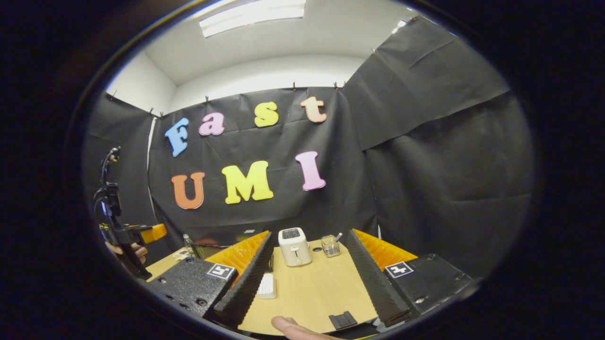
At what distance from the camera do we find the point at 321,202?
1.124 metres

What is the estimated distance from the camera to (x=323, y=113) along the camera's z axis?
1238 millimetres

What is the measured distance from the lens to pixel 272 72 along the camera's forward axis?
4.264 ft

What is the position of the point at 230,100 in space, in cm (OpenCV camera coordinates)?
(-66.6, -75.4, 112.8)

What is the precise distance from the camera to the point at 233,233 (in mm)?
942

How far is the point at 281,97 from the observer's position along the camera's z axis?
122.0 centimetres

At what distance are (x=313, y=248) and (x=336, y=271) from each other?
34.2 cm

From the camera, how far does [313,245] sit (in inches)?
34.97

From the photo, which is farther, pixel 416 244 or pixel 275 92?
pixel 275 92

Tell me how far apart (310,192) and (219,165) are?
74.0 cm

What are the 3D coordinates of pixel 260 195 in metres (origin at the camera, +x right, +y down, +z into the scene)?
(-0.313, 0.180, 1.066)

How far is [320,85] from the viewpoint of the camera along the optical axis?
131.0 cm

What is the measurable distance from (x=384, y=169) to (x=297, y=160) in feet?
2.123

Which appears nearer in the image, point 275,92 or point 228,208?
point 228,208

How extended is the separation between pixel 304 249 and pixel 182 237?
0.933 m

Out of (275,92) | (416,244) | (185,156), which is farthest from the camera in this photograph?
(275,92)

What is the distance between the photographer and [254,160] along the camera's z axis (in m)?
1.119

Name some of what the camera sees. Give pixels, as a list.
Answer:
- ceiling light [250,14]
